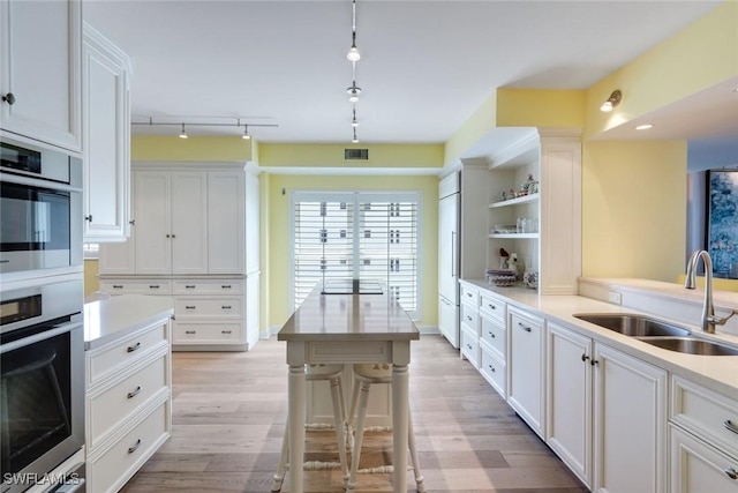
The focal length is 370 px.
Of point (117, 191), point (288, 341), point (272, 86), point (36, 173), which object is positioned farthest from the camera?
point (272, 86)

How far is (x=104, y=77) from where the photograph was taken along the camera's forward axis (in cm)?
213

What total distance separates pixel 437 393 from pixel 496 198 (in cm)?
230

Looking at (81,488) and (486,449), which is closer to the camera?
(81,488)

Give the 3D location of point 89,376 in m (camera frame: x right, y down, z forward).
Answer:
(-1.29, 0.60, 1.72)

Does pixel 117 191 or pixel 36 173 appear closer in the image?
pixel 36 173

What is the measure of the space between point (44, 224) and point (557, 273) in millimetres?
3274

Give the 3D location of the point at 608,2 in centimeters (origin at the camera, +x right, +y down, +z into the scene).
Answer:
(125, -127, 196)

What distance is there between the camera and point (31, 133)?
4.33 ft

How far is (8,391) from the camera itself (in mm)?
1249

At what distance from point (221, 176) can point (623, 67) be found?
4.08 metres

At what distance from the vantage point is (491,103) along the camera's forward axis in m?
3.15

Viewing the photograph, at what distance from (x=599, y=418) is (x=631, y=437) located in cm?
23

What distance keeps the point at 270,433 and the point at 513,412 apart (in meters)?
1.91

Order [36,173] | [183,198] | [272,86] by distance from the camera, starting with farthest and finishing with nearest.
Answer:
[183,198] → [272,86] → [36,173]

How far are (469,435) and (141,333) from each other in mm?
2248

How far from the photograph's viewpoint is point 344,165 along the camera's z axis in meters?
4.89

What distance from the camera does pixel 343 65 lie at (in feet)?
8.75

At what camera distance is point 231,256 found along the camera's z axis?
15.0 feet

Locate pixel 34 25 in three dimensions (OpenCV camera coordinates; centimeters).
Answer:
(-121, -79, 135)

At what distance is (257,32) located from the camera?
88.8 inches

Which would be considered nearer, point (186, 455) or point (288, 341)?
point (288, 341)

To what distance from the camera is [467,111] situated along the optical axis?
361 centimetres
